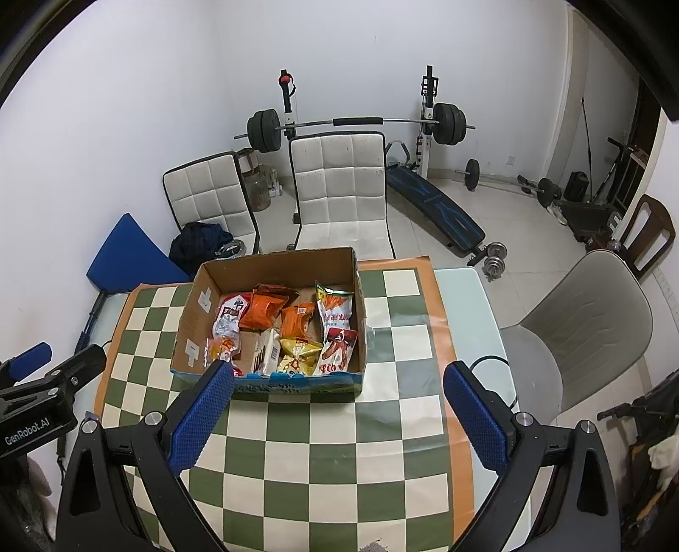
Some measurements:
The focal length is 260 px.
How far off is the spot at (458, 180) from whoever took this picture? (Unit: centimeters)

The range from the camera to the spot at (458, 180) is 214 cm.

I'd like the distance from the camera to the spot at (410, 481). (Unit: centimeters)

The spot at (410, 481) sits 33 cm from the camera.

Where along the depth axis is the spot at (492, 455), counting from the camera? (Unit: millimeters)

The z-distance from the camera to the spot at (492, 455) is 62 mm.

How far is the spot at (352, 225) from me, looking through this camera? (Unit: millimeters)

Looking through the camera, the spot at (352, 225) is about 1161 mm away.

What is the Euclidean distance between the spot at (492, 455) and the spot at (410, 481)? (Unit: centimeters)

distance from the spot at (492, 455) to the spot at (410, 481) is roughly 38 cm

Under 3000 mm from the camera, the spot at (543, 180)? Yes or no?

yes

